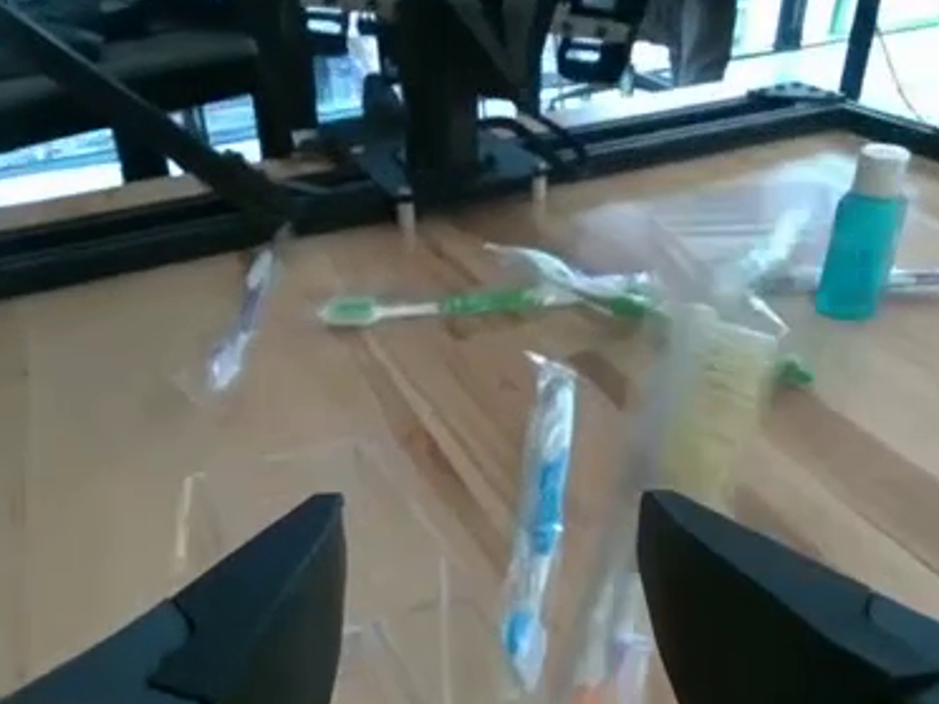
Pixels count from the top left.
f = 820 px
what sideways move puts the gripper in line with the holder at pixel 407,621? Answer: Left: 1.8 cm.
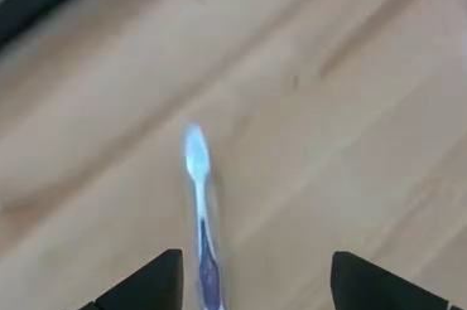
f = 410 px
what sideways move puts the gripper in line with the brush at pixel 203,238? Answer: Left: 2.2 cm.
